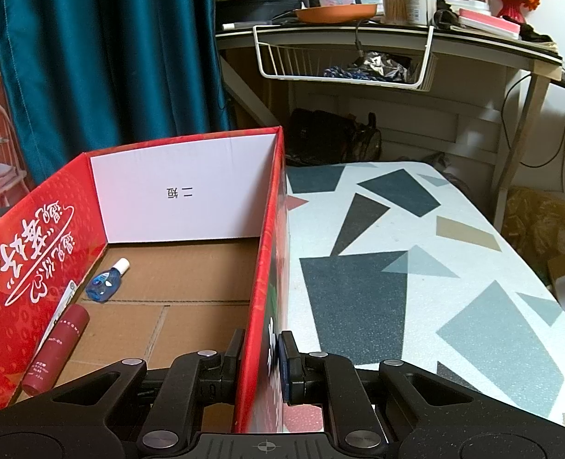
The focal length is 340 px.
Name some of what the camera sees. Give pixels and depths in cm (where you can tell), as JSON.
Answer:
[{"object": "small blue bottle", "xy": [107, 281], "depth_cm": 30.5}, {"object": "wire basket", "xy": [343, 60]}, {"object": "dark red tube", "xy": [57, 348], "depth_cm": 22.4}, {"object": "red strawberry box", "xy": [265, 258]}]

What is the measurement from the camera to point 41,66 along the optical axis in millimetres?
445

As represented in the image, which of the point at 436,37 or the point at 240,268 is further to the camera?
the point at 436,37

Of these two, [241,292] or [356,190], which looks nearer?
[241,292]

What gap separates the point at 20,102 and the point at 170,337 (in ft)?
1.758

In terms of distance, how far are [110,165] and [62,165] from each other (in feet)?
1.114

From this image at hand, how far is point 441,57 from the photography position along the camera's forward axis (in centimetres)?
88.3

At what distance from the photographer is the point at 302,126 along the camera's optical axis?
98.9cm

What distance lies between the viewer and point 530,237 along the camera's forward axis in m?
0.775

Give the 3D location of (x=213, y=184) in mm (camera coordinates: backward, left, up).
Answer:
(-344, 69, 46)

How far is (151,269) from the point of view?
0.340m

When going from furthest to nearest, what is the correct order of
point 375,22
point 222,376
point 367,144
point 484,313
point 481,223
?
point 367,144
point 375,22
point 481,223
point 484,313
point 222,376

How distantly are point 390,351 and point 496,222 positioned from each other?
0.776m

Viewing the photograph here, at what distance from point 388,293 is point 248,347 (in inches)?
9.10

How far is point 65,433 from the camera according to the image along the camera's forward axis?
4.8cm

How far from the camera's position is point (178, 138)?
32.8cm

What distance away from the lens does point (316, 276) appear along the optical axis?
33.1 centimetres

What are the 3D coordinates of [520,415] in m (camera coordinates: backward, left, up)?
(-0.054, -0.053, -0.039)
